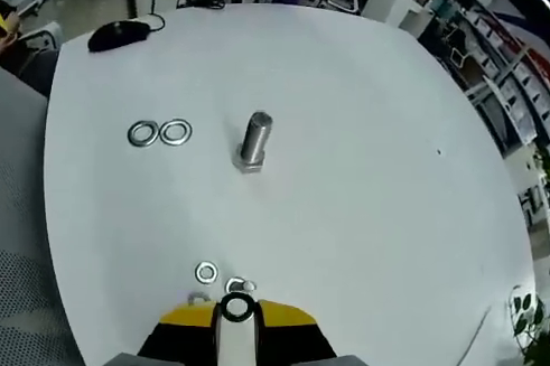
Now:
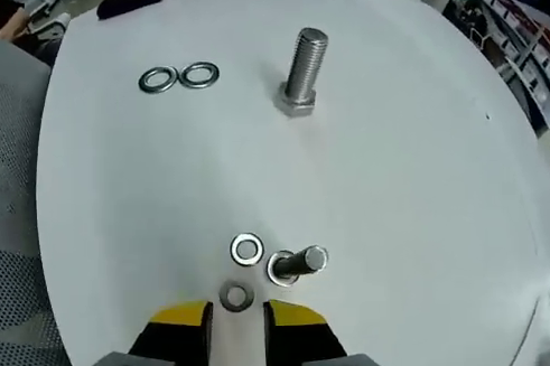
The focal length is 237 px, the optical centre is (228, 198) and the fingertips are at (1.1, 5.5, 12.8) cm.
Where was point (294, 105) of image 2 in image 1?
[246, 165]
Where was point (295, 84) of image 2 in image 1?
[247, 151]
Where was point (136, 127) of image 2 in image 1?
[126, 176]
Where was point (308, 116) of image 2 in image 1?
[258, 173]
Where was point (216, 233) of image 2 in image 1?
[185, 259]
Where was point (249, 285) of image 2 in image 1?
[208, 296]
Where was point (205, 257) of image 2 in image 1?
[178, 276]
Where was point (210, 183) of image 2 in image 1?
[181, 224]
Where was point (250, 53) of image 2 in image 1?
[218, 109]
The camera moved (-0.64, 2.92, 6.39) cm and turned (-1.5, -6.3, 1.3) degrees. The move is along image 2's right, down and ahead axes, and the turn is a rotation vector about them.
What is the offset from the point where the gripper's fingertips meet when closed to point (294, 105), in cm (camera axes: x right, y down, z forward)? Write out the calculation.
Match in image 1: (246, 165)
Lens distortion: too large to triangulate
Depth by eye ≈ 15.9 cm
Right of the camera ≈ 4.8 cm
Down from the camera ≈ -6.7 cm
Offset = (right, down, depth) - fingertips = (4.8, -6.7, 15.9) - (1.1, 5.5, 12.8) = (3.7, -12.2, 3.1) cm
Between the fingers? no
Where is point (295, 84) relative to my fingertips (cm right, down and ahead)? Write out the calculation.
Match in image 1: (247, 151)
Lens distortion: too large to triangulate
Depth by eye ≈ 14.6 cm
Right of the camera ≈ 4.6 cm
Down from the camera ≈ -7.9 cm
Offset = (right, down, depth) - fingertips = (4.6, -7.9, 14.6) - (1.1, 5.5, 12.8) = (3.5, -13.4, 1.8) cm
Between the fingers? no
